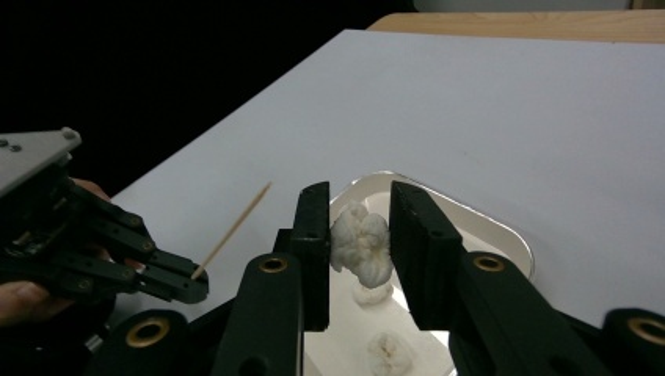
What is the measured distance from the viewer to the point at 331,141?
0.38m

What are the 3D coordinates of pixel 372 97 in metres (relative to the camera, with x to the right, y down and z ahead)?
(0.048, -0.107, 0.405)

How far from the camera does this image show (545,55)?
1.083ft

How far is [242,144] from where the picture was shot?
1.483ft

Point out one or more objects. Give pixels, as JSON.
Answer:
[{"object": "skewer", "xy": [236, 226]}]

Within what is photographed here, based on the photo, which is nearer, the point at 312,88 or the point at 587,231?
the point at 587,231

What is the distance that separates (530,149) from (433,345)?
166 millimetres

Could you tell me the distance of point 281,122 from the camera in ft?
1.49

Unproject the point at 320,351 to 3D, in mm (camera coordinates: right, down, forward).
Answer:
(-7, 102, 211)

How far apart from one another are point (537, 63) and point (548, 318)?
0.35 meters

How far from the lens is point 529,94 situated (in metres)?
0.30

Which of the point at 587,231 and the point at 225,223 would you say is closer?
the point at 587,231

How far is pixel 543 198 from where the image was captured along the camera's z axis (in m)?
0.23

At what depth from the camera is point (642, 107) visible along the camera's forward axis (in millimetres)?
245

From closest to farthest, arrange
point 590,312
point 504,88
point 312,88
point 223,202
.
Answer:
point 590,312 → point 504,88 → point 223,202 → point 312,88

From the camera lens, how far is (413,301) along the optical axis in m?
0.08

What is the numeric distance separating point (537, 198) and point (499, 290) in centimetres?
19.9

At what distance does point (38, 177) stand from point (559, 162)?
0.33 meters
